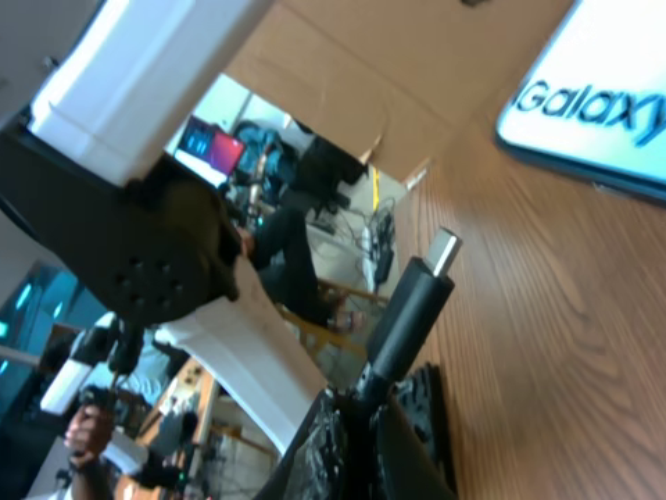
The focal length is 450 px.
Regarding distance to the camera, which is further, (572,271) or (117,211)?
(572,271)

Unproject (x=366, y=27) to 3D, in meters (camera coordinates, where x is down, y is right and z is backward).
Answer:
(-0.343, 0.053, -0.688)

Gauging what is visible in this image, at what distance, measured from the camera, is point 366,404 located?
84mm

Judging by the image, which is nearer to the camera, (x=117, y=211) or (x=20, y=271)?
(x=117, y=211)

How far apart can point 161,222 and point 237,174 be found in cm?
248.5

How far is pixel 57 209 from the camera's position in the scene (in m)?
0.223

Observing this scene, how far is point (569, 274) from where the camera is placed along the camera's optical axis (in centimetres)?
43.7

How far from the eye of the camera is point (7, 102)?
3548mm

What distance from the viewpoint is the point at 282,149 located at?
12.133 feet

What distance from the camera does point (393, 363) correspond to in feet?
0.281

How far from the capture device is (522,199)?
553 mm

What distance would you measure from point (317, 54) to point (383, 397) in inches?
28.11

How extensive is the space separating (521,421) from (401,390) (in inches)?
7.13

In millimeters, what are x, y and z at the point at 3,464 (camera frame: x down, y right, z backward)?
(1660, -2540, -3691)

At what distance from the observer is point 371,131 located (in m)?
0.794

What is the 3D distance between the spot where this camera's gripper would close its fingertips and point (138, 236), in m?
0.182

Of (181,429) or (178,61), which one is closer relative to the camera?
(178,61)

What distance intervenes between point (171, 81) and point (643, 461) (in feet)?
1.284

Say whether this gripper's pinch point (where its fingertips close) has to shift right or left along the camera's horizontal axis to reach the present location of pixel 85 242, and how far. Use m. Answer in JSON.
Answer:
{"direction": "left", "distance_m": 0.130}

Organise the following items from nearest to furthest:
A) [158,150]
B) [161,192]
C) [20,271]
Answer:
[158,150]
[161,192]
[20,271]

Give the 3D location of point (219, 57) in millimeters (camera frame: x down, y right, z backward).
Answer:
(-92, -53, -218)

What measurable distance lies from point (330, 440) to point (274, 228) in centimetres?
204.9

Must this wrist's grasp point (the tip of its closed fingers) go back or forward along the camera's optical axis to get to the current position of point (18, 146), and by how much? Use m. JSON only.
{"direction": "forward", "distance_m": 0.112}

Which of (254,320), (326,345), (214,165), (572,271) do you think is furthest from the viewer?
(214,165)

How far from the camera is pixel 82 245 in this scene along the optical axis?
9.20 inches

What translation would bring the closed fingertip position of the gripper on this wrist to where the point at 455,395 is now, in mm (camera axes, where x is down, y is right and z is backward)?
(131, 133, -410)

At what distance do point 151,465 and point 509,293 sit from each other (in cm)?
115.8
